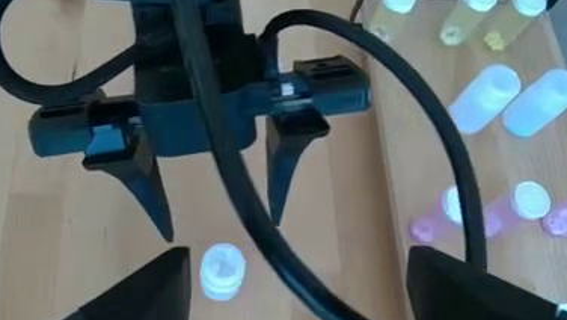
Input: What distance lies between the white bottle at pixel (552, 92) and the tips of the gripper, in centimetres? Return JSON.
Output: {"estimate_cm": 37.4}
